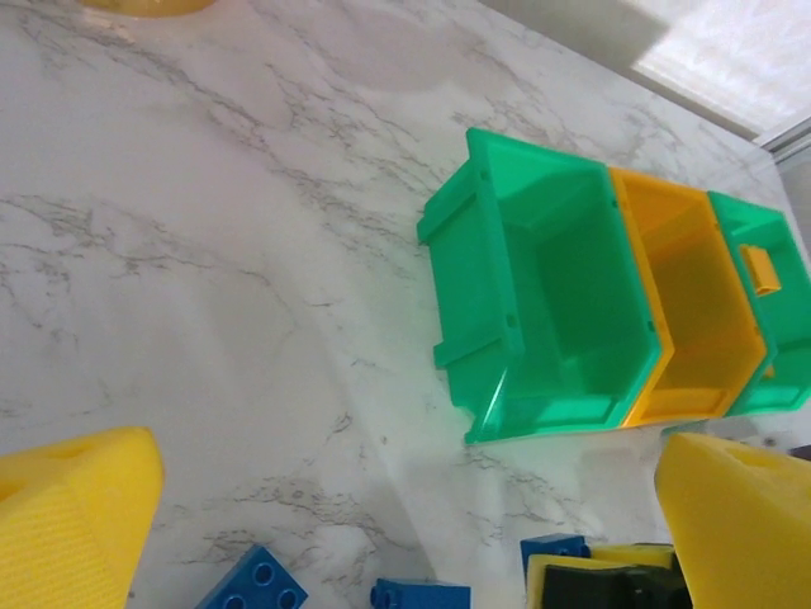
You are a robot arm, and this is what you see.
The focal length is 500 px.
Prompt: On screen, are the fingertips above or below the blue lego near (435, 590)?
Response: above

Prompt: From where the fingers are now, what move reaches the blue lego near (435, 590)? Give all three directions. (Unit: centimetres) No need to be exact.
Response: 1 to the right / 17 down / 7 forward

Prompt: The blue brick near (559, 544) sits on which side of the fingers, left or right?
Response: right

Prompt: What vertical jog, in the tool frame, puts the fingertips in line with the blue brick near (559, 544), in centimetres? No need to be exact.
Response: 17 down

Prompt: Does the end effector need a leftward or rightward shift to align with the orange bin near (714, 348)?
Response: right

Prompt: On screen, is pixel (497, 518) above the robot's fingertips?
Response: no

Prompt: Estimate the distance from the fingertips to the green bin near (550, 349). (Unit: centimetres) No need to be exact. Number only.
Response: 29

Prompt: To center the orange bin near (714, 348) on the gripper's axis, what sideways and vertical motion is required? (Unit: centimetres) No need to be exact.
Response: 24 to the right / 15 down

